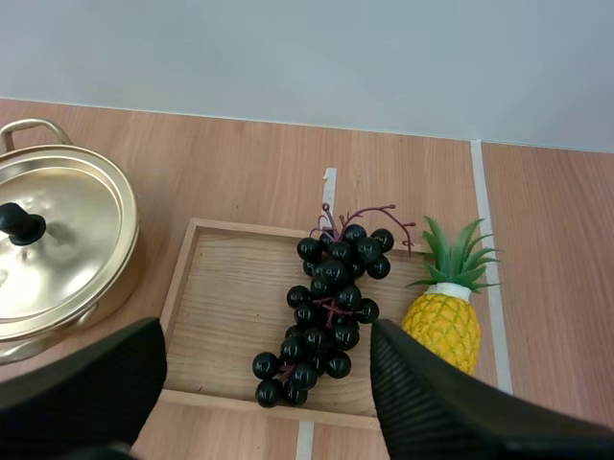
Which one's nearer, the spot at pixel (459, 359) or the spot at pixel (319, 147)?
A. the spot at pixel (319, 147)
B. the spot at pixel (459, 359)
B.
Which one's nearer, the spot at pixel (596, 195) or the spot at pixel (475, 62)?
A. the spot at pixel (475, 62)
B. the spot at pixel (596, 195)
A.
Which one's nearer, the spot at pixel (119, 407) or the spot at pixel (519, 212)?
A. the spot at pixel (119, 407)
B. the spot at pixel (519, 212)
A.
